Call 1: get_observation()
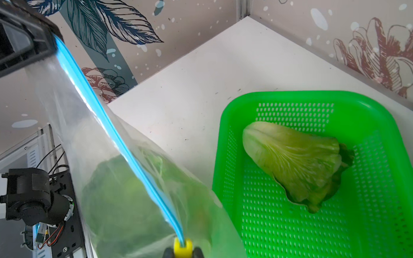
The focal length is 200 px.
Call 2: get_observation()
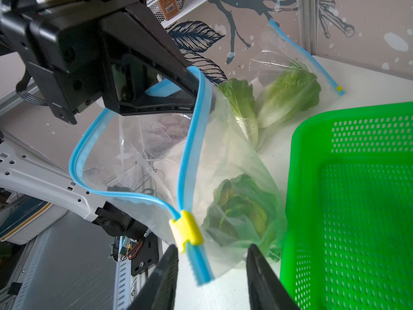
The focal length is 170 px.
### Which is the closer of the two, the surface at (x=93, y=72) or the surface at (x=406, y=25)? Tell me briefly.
Closer: the surface at (x=93, y=72)

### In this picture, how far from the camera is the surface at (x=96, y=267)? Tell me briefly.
Estimated at 48.2cm.

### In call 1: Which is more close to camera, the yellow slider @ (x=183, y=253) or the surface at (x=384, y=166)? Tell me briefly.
The yellow slider @ (x=183, y=253).

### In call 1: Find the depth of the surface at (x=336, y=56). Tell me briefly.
Estimated at 59.7cm.

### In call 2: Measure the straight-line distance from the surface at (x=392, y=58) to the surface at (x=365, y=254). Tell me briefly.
Around 50.0cm, point to point.

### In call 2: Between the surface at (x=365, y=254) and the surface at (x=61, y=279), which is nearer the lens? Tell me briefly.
the surface at (x=365, y=254)

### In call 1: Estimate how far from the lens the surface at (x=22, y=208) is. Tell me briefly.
That's 30.5cm.

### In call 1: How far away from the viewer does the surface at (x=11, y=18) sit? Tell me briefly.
Around 11.1cm.

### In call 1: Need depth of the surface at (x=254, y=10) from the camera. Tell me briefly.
I'd estimate 75.7cm.

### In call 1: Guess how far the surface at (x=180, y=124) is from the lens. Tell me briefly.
I'd say 52.5cm.

